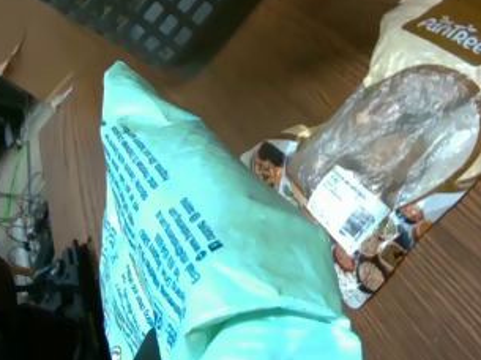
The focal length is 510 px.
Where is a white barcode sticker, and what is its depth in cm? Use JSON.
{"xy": [347, 209], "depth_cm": 34.4}
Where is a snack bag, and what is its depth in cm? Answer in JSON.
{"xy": [480, 54], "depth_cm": 32.6}
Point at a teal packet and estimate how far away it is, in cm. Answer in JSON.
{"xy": [218, 273], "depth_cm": 7.9}
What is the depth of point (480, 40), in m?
0.33
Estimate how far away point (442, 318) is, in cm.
29.6
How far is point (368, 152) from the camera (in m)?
0.35
